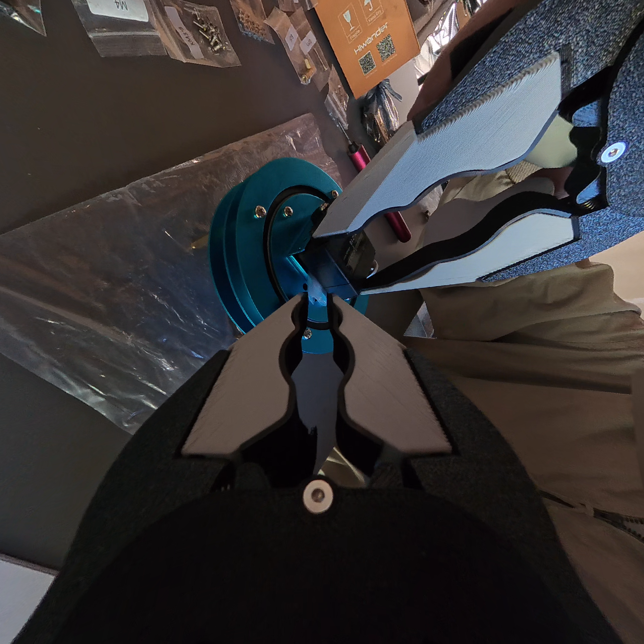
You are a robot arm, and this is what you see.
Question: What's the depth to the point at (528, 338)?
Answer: 16.5 in.

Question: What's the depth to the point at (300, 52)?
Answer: 10.8 in.

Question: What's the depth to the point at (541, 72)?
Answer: 3.1 in.

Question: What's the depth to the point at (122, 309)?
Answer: 6.1 in.

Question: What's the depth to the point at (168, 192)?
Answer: 6.9 in.

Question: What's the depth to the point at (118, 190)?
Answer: 6.1 in.

